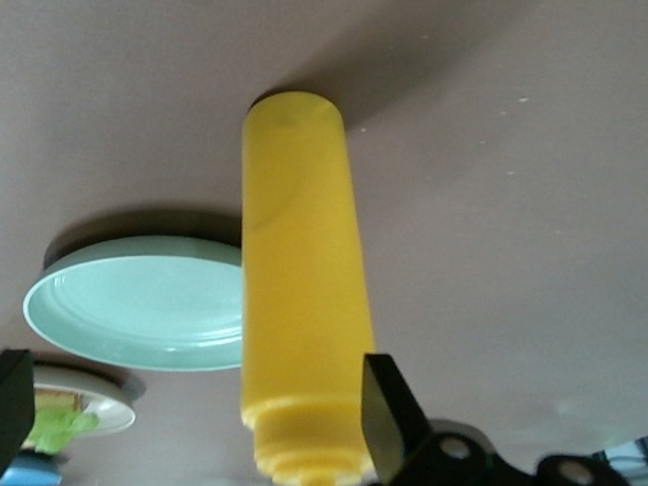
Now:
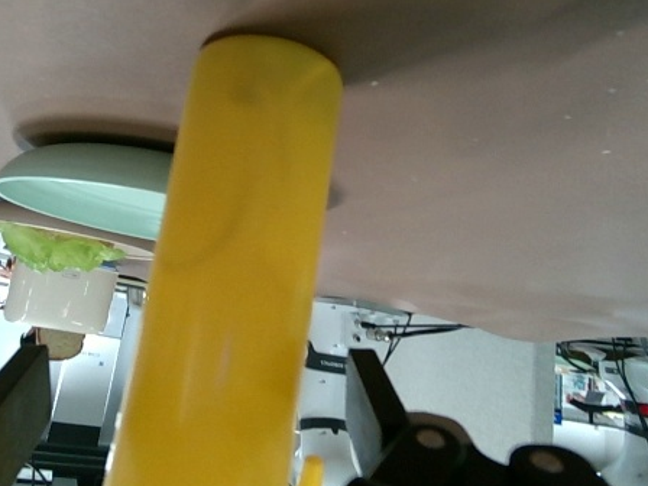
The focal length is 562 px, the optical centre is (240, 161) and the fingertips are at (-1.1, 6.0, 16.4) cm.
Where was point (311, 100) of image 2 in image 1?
[327, 120]
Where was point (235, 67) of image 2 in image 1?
[275, 108]
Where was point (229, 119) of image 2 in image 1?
[281, 134]
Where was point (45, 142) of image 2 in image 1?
[80, 246]
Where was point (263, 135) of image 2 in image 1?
[305, 139]
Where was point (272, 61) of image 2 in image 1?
[298, 101]
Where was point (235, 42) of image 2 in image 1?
[273, 97]
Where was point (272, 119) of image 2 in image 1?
[305, 131]
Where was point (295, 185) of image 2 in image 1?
[329, 169]
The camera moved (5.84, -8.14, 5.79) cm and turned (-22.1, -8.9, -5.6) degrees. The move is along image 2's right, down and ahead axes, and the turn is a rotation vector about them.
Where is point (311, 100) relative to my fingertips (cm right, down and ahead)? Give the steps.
Same point in image 1: (327, 120)
Lens distortion: small
Corrected for the turn = (327, 120) rotated by (22.1, 8.9, 5.6) degrees = (452, -108)
Parallax in y = -108 - 100 = -208 px
Pixels from centre = -108 - 161 = -269 px
Depth = (focal length * move down - pixels from centre * move ahead) / parallax = (562 * (-8.14) - (-269) * 5.79) / (-208) = (-4574.68 - (-1557.51)) / (-208) = -3017.17 / (-208) = 14.5 cm
Right of the camera = (x - centre x) * depth / focal length = (311 - 240) * 14.5 / 562 = 1.8 cm
Down from the camera = (y - centre y) * depth / focal length = (100 - 161) * 14.5 / 562 = -1.6 cm
From the fingertips = (right, down, depth) - fingertips = (1.8, -1.6, 14.5) - (-1.1, 6.0, 16.4) = (2.9, -7.6, -1.9) cm
Between the fingers? no
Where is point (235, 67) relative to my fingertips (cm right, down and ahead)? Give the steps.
Same point in image 1: (275, 108)
Lens distortion: small
Corrected for the turn = (275, 108) rotated by (22.1, 8.9, 5.6) degrees = (393, -127)
Parallax in y = -127 - 67 = -194 px
Pixels from centre = -127 - 161 = -288 px
Depth = (focal length * move down - pixels from centre * move ahead) / parallax = (562 * (-8.14) - (-288) * 5.79) / (-194) = (-4574.68 - (-1667.52)) / (-194) = -2907.16 / (-194) = 15.0 cm
Right of the camera = (x - centre x) * depth / focal length = (235 - 240) * 15.0 / 562 = -0.1 cm
Down from the camera = (y - centre y) * depth / focal length = (67 - 161) * 15.0 / 562 = -2.5 cm
From the fingertips = (right, down, depth) - fingertips = (-0.1, -2.5, 15.0) - (-1.1, 6.0, 16.4) = (1.0, -8.5, -1.4) cm
Between the fingers? no
